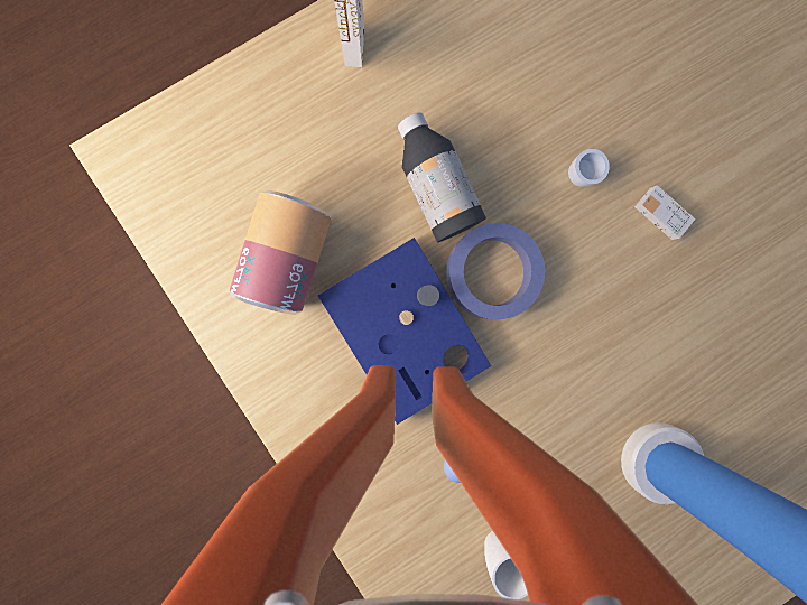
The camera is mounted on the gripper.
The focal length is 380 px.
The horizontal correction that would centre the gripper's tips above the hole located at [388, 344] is 19 mm.
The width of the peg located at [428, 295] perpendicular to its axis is 22 mm.
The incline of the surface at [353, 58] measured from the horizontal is 90 deg.
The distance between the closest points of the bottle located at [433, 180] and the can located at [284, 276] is 92 mm.
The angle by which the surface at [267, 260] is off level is 1 deg.
